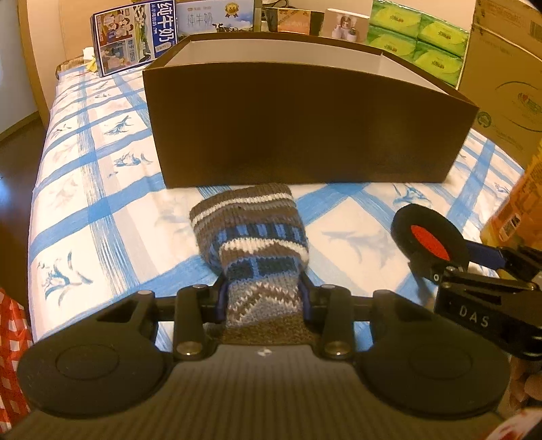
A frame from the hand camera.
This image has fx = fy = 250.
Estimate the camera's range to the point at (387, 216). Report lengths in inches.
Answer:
9 inches
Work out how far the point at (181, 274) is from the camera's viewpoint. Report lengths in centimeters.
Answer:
17 centimeters
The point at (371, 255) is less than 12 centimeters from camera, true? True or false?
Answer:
false
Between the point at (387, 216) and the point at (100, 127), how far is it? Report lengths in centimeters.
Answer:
42 centimeters
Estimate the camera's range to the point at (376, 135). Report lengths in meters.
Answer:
0.21 meters
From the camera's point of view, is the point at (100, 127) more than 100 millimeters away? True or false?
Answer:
true
